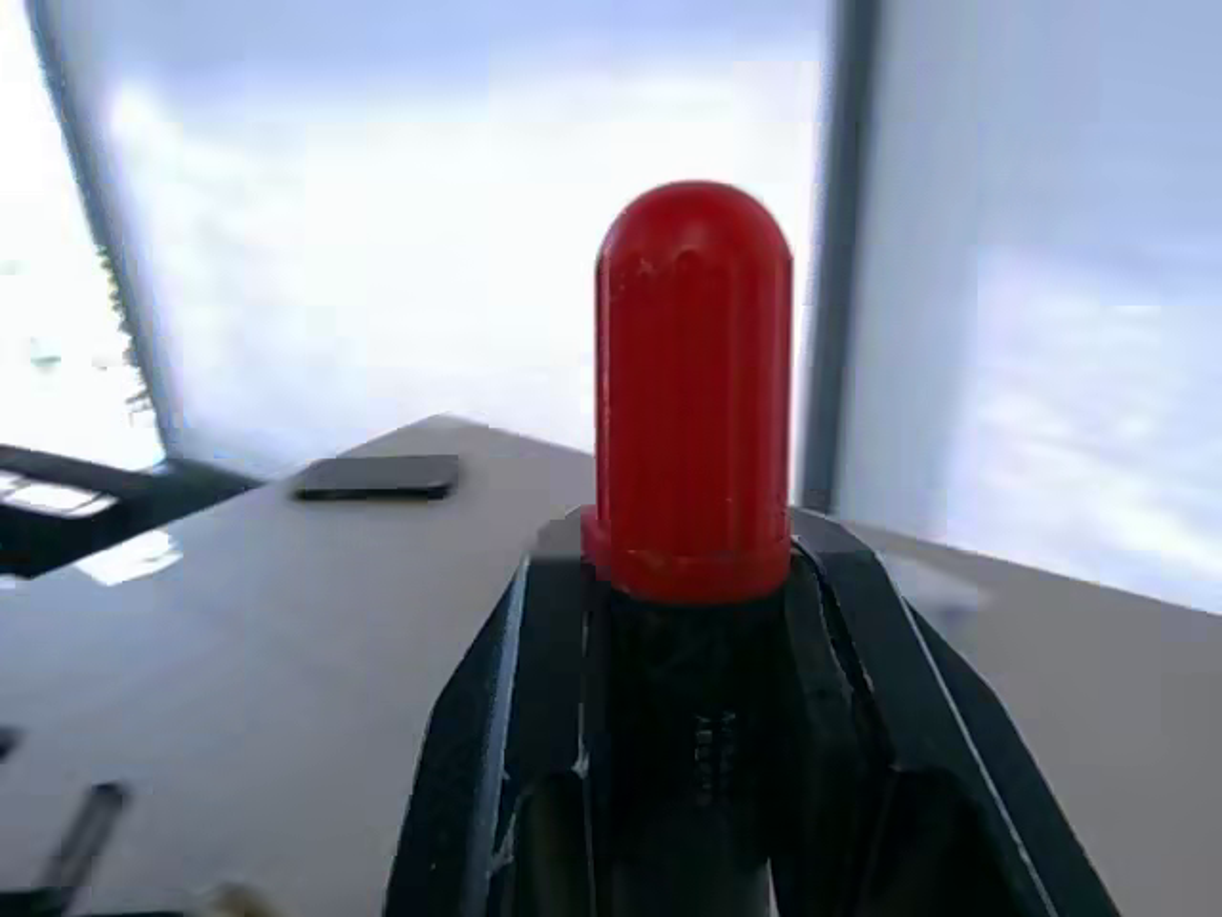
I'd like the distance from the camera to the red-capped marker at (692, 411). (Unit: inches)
~2.6 in
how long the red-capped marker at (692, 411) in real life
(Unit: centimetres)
~3.7 cm
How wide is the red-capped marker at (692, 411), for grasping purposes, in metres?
~0.018 m
